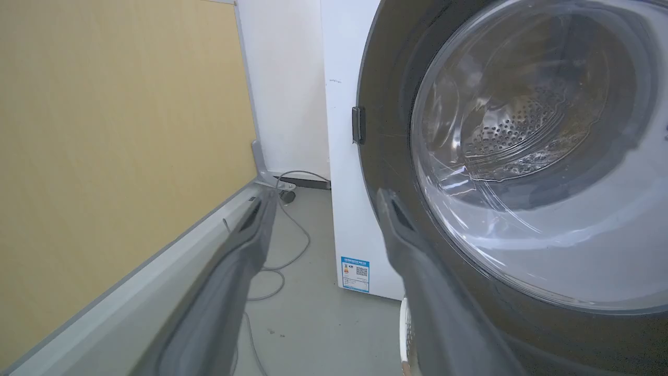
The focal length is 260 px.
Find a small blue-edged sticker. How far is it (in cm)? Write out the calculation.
Pixel: (353, 267)
Edges: (342, 274), (369, 275)
Apparent size = √((369 - 342)² + (275 - 274)²) = 27 px
Physical size ≈ 6.6 cm
Distance from the camera = focal length × physical size / apparent size = 260 × 6.6 / 27 = 63.6 cm
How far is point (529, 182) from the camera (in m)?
0.428
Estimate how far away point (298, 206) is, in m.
1.092
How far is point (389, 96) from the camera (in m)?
0.379
